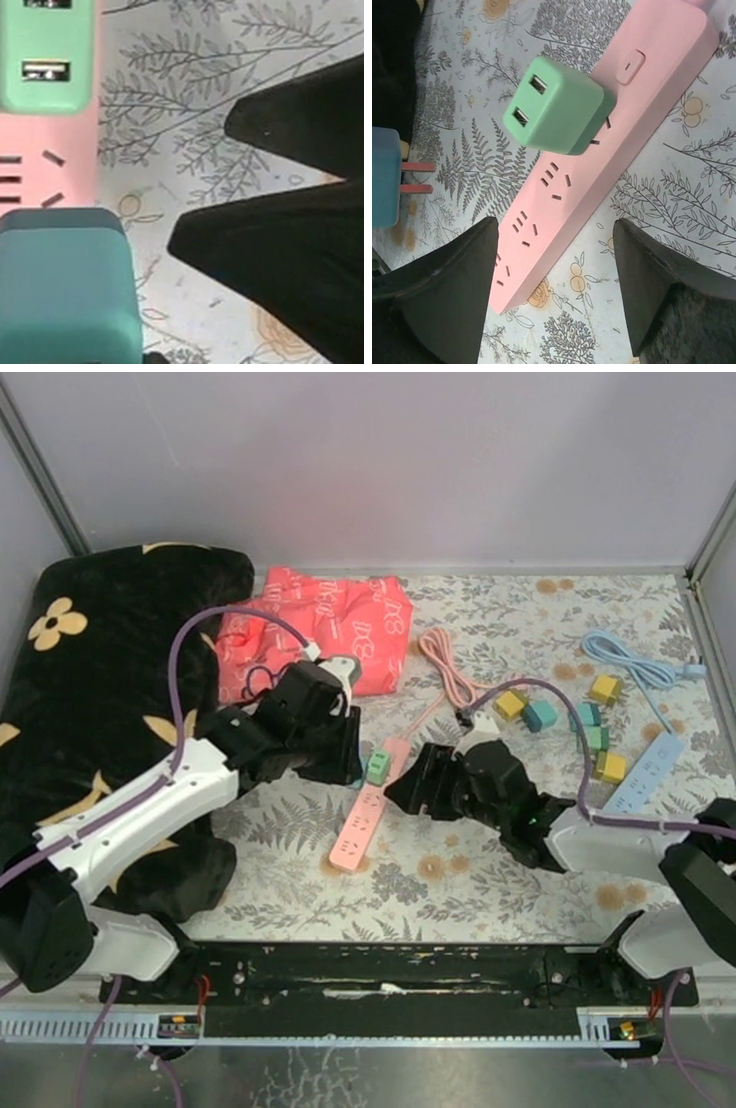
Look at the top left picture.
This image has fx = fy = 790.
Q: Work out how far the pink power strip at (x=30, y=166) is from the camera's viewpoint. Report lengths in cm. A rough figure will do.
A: 25 cm
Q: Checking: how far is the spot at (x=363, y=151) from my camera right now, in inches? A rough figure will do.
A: 10 in
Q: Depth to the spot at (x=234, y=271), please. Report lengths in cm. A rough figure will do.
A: 20 cm
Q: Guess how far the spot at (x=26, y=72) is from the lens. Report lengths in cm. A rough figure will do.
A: 20 cm
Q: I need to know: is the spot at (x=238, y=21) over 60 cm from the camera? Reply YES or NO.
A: NO
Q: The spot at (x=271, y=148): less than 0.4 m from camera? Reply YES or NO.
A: YES
